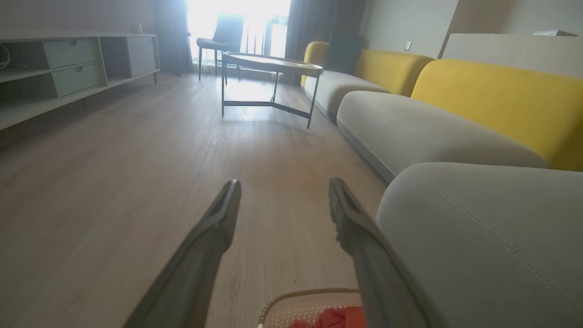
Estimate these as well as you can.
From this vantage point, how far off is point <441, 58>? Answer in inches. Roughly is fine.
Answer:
82 in
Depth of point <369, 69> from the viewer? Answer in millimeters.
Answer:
2671 mm
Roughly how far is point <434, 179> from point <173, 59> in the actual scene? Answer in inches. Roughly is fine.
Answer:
151 in
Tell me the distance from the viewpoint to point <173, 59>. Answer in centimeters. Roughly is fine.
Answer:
335 cm
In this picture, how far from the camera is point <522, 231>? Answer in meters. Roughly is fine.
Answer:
0.40 m
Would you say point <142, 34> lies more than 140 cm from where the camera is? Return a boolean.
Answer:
true
